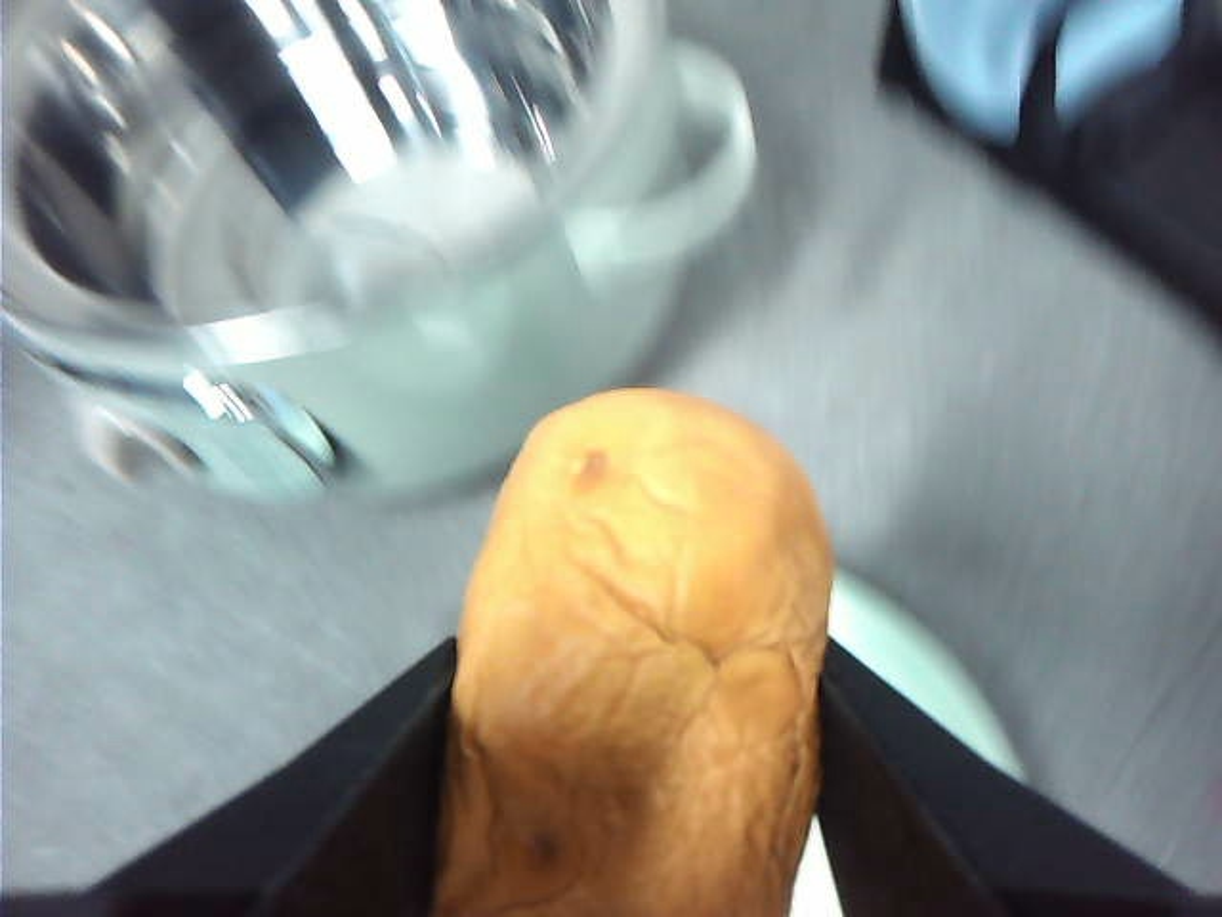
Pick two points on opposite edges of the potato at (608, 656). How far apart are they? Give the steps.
Actual size ≈ 4.5 cm
Endpoints: (458, 646), (818, 672)
Apparent size = √((818 − 458)² + (672 − 646)²) = 361 px
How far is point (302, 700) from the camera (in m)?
0.323
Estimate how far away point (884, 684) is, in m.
0.108
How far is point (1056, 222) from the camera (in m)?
0.369
